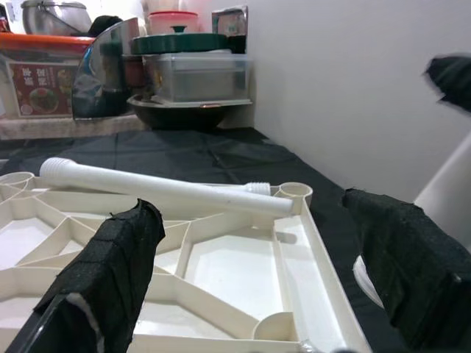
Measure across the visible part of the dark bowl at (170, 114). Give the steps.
Physical size: about 26.7 cm
Edges: (134, 110), (220, 121)
Size in pixels = sqrt((220 - 134)^2 + (121 - 110)^2) = 87 px
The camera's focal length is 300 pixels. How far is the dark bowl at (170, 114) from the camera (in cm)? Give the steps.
Depth = focal length * physical size / size in pixels = 300 * 26.7 / 87 = 92.1 cm
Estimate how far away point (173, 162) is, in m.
0.69
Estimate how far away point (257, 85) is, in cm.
91.6
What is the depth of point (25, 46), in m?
0.97
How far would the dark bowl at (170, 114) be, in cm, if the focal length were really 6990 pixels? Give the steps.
Depth = focal length * physical size / size in pixels = 6990 * 26.7 / 87 = 2145.2 cm
